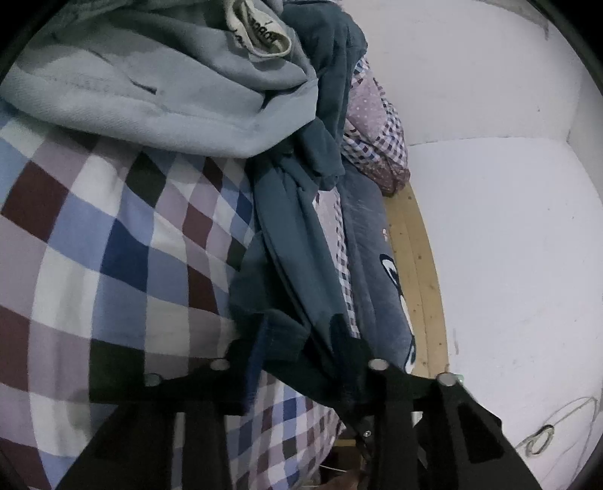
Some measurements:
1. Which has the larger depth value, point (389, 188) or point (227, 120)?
point (389, 188)
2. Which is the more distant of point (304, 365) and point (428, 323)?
point (428, 323)
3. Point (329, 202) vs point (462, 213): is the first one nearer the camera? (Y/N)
Y
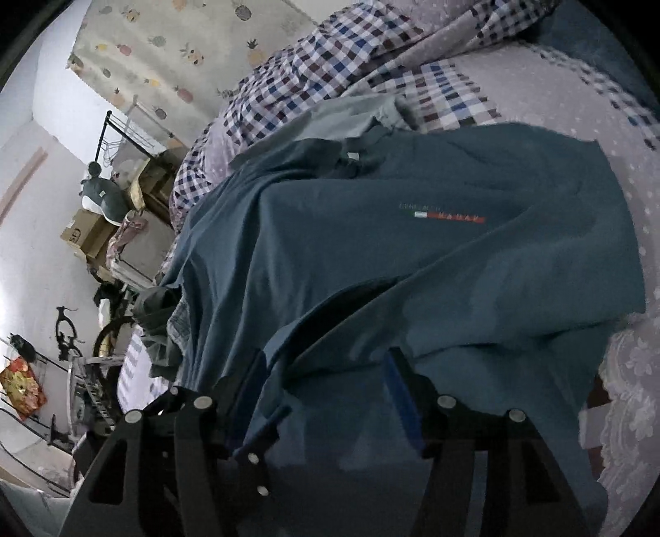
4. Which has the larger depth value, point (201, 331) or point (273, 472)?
point (201, 331)
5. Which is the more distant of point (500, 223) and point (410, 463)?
point (500, 223)
